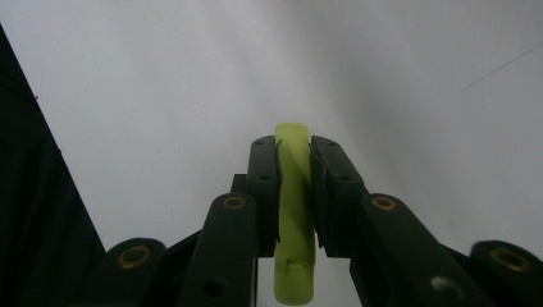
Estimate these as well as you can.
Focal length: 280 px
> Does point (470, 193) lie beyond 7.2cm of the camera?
Yes.
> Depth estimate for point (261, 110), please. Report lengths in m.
Looks like 0.16m.
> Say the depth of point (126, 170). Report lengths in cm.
It's 16cm away.
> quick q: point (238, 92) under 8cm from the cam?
No.
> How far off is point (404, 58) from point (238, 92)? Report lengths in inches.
Roughly 4in.
